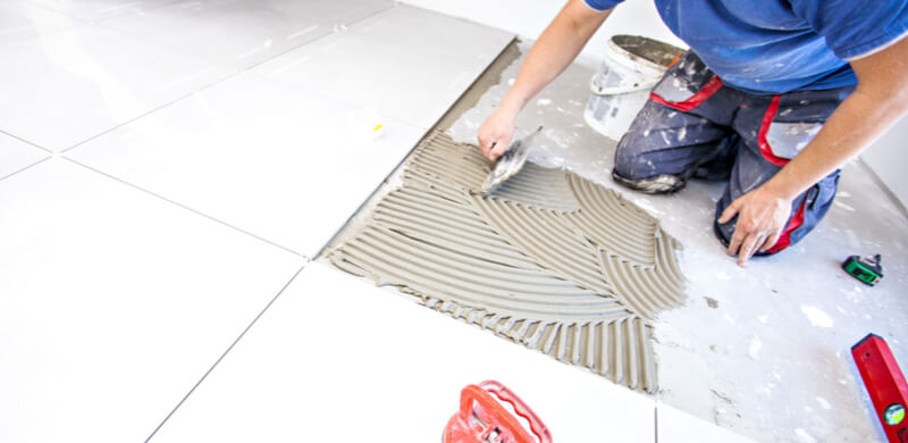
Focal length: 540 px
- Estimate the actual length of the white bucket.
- 0.30 metres
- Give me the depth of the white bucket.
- 1.47 metres
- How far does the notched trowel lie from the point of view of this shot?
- 1.21 metres
